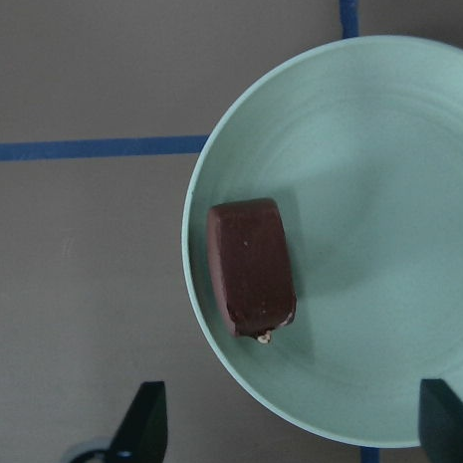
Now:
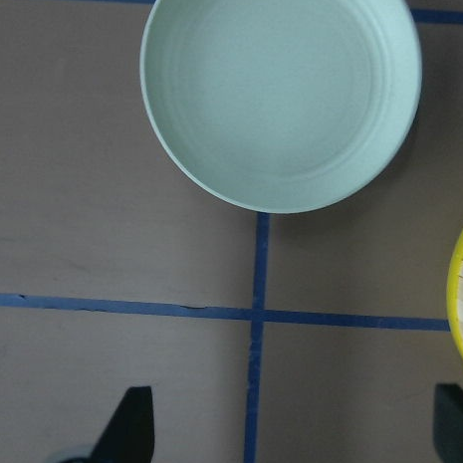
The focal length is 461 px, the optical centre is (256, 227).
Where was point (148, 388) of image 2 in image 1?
on the gripper
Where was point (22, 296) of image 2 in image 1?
out of view
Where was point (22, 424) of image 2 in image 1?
out of view
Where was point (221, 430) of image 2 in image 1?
out of view
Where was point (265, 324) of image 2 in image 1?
out of view
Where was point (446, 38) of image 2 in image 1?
out of view
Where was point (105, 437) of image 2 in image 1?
on the gripper
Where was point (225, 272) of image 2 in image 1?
out of view
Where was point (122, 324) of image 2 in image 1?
out of view
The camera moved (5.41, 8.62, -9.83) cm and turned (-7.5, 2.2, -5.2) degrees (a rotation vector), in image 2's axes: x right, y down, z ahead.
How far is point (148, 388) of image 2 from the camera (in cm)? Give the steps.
In image 1: it moves with the camera, so can't triangulate
Depth by eye: about 14.5 cm
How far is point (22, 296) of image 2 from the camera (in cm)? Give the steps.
In image 1: out of view, so can't triangulate
Depth by eye: about 36.6 cm
